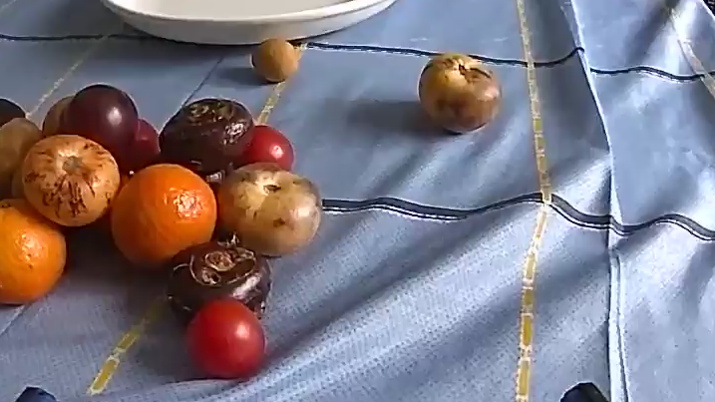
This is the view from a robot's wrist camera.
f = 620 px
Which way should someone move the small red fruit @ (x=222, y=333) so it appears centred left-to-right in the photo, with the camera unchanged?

right

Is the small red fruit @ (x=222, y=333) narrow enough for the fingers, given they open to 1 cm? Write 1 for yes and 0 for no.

0

